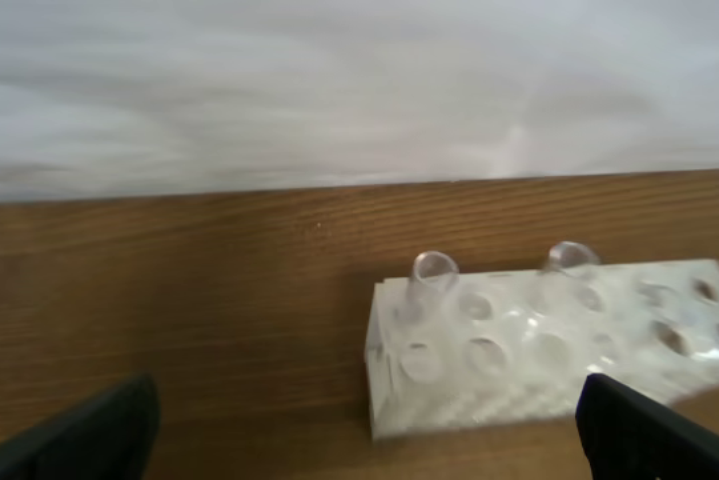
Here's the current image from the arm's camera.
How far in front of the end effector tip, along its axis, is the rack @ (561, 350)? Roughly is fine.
Approx. 9 centimeters
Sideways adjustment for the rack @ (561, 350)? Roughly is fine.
8 centimeters right
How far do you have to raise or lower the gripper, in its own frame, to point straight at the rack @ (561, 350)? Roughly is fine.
6 centimeters down
